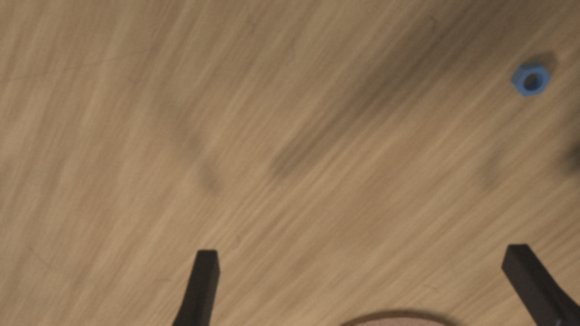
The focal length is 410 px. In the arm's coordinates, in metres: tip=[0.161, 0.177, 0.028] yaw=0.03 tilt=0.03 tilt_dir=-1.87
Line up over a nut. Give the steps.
Nut: at (535, 84)
Where the gripper would land: (351, 207)
Error right in the image ≈ 0.060 m
Error up in the image ≈ 0.053 m
Image right, in the arm's axes = (cos(yaw), sin(yaw)) = (cos(0.03), sin(0.03)) = (1.000, 0.030)
Image up, in the arm's axes = (-sin(yaw), cos(yaw)) = (-0.030, 1.000)
Move = error right * image right + error up * image up = 0.060 * (1.000, 0.030) + 0.053 * (-0.030, 1.000) = (0.058, 0.055) m
New position = tip + move = (0.161, 0.177) + (0.058, 0.055) = (0.219, 0.232) m
Length of the move = sqrt(0.058^2 + 0.055^2) = 0.080 m
Lined up to begin with (within 0.02 m)? 0.080 >= 0.02, so no
